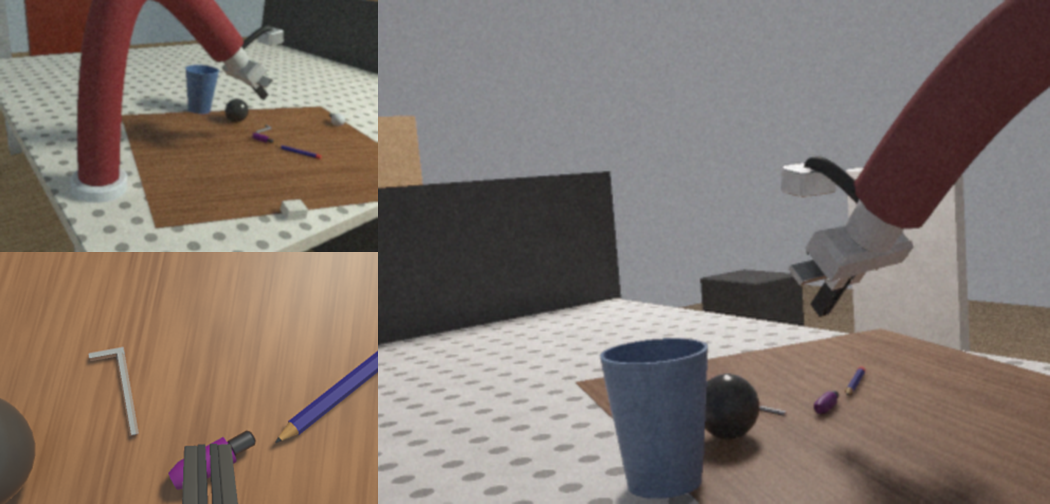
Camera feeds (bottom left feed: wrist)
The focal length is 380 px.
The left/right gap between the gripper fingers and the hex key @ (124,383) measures 4.2 cm to the left.
